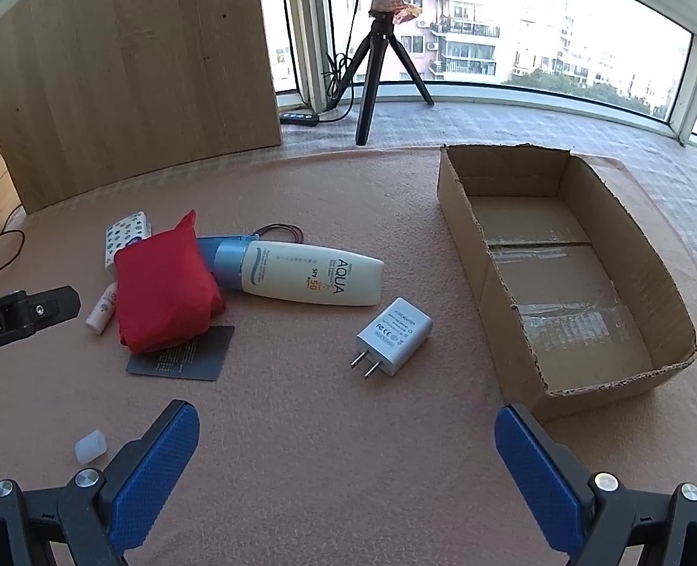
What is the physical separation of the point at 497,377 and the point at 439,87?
1.777 feet

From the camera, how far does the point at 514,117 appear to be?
1.716 ft

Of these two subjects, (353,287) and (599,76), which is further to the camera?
(599,76)

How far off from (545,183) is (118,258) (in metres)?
0.465

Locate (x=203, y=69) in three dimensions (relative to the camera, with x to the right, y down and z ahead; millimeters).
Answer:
(-196, -296, 389)

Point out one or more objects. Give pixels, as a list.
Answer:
- cardboard box [464,180]

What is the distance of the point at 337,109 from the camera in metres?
0.535

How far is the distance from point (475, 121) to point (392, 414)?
19.23 inches

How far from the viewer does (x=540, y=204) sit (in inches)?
13.88

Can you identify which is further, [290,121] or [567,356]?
[290,121]

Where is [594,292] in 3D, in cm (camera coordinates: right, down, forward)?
(23.2, 0.6, 27.4)

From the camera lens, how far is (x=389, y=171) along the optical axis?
410 mm

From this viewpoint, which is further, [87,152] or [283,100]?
[283,100]

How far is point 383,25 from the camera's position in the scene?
404 mm

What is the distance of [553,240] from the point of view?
1.038 ft

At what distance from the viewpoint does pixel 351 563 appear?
165 millimetres

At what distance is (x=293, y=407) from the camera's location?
0.236 m

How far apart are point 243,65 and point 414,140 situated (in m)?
0.260
